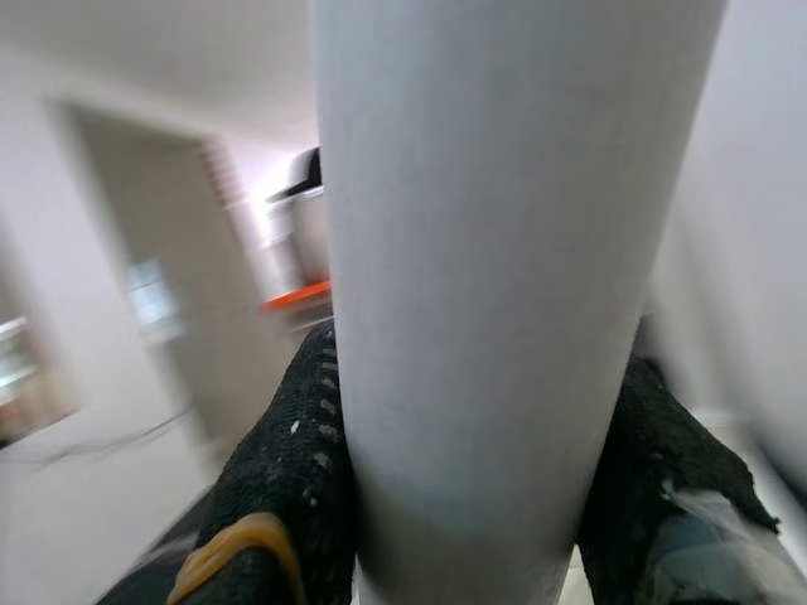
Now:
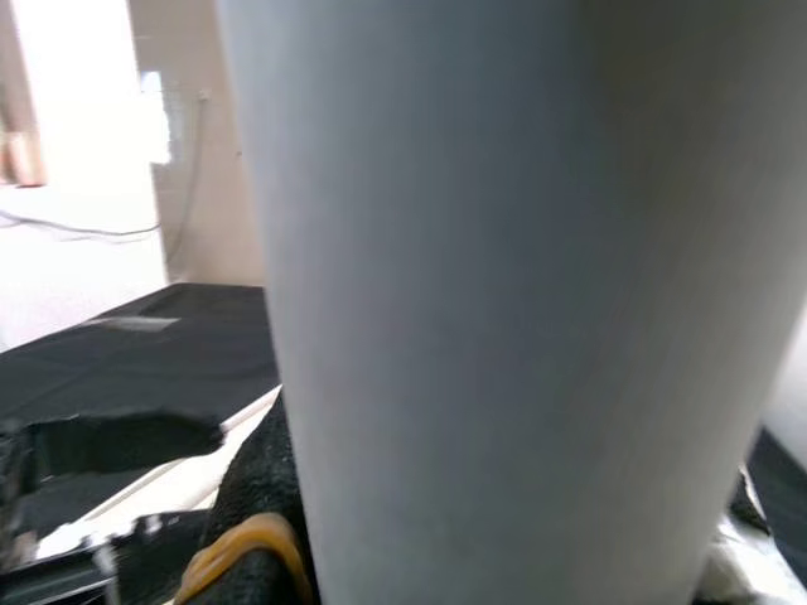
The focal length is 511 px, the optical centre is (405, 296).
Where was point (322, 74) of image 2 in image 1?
out of view
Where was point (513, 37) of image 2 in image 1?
out of view
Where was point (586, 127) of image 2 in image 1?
out of view
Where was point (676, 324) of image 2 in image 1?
out of view
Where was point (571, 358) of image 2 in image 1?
out of view
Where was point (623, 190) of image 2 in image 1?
out of view
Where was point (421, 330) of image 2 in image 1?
out of view
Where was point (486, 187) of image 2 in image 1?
out of view
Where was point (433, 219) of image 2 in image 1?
out of view
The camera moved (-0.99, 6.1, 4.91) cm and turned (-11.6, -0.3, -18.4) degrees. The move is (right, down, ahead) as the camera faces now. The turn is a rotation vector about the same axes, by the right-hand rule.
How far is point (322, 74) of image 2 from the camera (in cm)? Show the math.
Match in image 1: out of view, so can't triangulate
Estimated depth ≈ 4.5 cm
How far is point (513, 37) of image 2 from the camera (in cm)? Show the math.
Match in image 1: out of view, so can't triangulate
Estimated depth ≈ 3.8 cm
